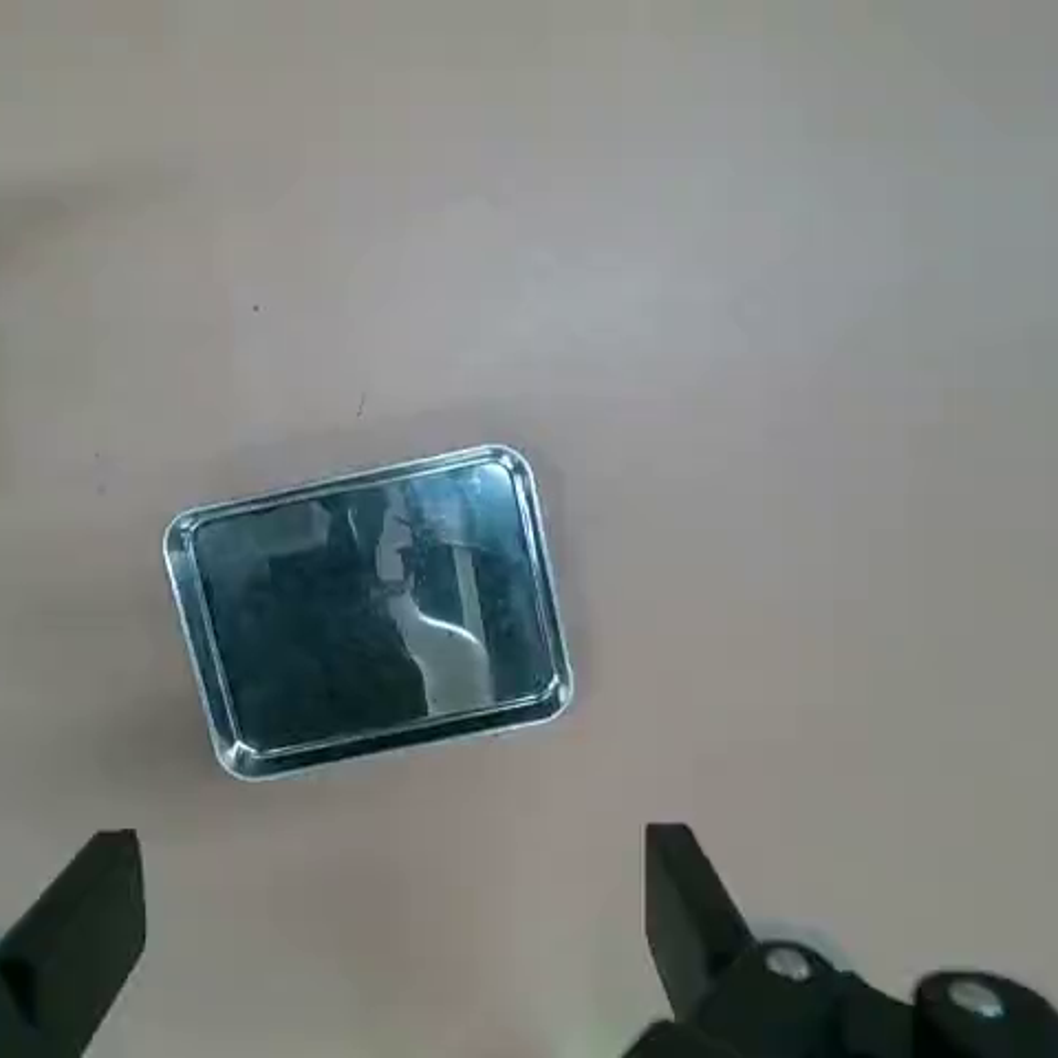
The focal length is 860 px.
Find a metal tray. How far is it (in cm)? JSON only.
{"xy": [369, 611], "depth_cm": 61.6}
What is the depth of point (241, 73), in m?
0.579
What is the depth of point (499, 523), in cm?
60.9
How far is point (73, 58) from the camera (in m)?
0.578
